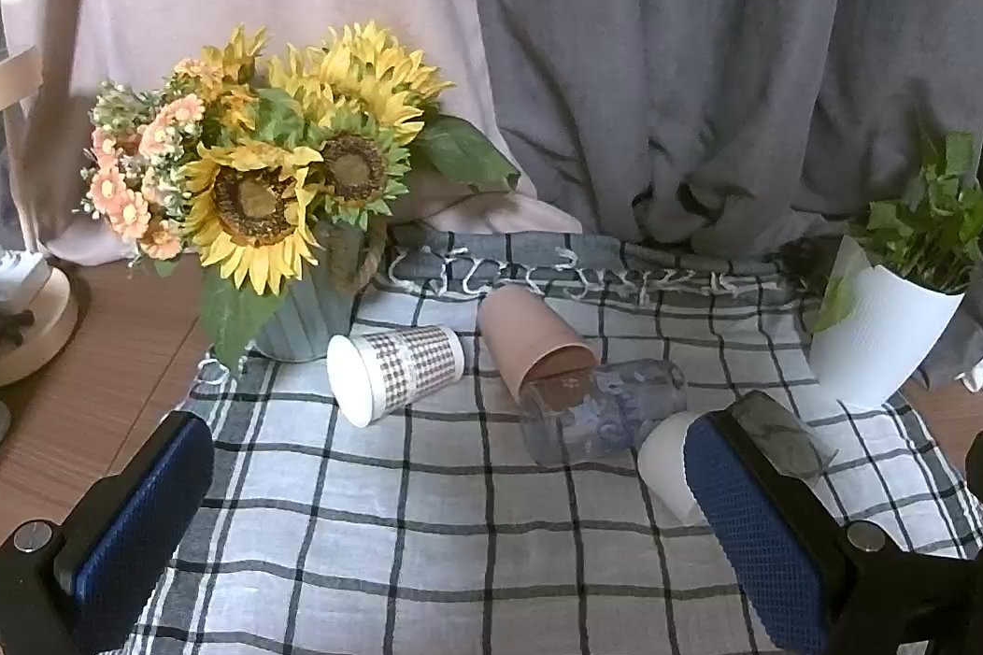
Moving the white potted plant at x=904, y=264 which way, left or right, would make it less off-centre in the picture?

left

If the picture were reflected across its vertical centre line, is the white potted plant then to the left or right of the paper cup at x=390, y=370?

left

